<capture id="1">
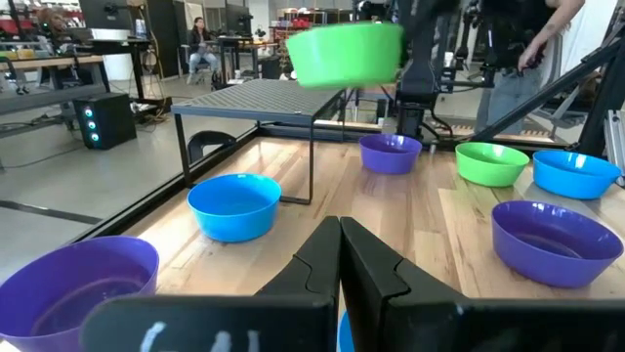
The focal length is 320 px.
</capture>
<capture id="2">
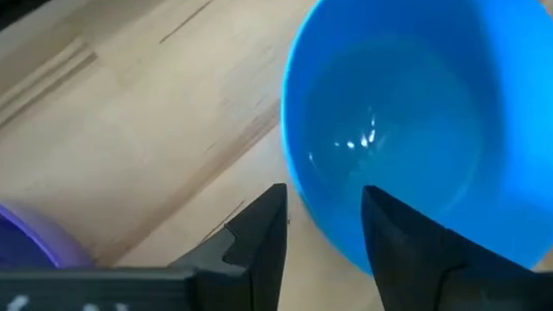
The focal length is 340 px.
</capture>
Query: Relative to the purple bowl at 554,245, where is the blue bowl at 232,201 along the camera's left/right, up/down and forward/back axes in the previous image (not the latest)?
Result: left 413mm, up 49mm, forward 76mm
